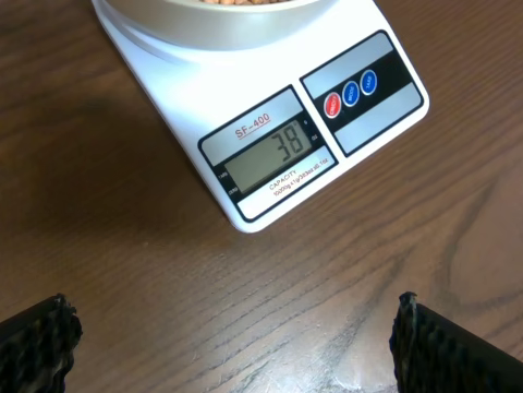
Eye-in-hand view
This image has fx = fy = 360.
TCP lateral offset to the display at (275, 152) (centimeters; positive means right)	2.2
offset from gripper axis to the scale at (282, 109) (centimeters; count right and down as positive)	[2.7, -2.7]
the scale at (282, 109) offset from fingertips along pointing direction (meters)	0.139
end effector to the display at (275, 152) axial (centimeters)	12.6
